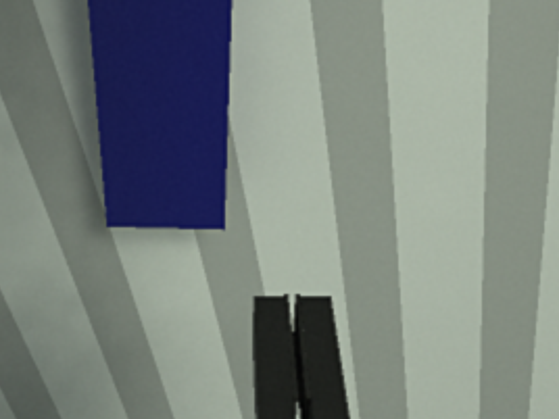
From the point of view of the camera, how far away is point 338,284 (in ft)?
1.059

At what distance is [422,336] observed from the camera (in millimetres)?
345

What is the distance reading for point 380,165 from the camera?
28.6 cm

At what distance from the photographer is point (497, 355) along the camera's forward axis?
354 mm

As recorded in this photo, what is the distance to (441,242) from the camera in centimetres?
31.1

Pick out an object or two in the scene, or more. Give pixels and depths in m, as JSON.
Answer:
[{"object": "block", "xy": [161, 53], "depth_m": 0.223}]
